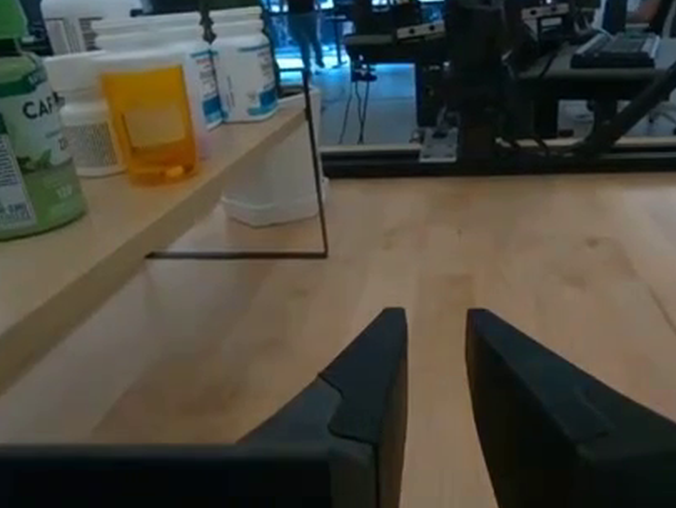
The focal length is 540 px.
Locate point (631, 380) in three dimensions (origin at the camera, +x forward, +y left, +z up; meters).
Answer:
(0.325, -0.184, -0.079)

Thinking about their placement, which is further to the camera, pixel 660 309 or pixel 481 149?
pixel 481 149

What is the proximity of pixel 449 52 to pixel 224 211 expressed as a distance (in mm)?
322

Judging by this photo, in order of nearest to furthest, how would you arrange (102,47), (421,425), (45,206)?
(45,206) → (421,425) → (102,47)

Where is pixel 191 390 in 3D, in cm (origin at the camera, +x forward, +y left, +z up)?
(37.1, 9.7, -9.0)

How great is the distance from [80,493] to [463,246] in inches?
20.13

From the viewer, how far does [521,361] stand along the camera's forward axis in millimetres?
78

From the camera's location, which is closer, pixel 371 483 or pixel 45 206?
pixel 371 483

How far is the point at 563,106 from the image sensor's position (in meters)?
1.078

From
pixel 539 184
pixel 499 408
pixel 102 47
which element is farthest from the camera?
pixel 539 184

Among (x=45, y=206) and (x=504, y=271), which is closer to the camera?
(x=45, y=206)

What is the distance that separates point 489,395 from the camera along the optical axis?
0.085 meters

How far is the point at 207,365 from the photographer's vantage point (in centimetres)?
39.5

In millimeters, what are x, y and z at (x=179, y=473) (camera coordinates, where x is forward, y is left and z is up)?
(36, 10, -14)

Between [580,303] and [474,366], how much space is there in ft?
1.178

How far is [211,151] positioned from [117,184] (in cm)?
7.0

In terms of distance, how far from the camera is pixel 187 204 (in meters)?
0.281

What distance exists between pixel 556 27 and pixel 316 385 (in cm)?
57.2

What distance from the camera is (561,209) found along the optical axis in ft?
1.912

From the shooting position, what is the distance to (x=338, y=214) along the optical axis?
0.641m

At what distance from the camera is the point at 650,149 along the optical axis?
0.706 meters

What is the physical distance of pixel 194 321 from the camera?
454 mm

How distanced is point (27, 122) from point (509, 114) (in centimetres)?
60.3
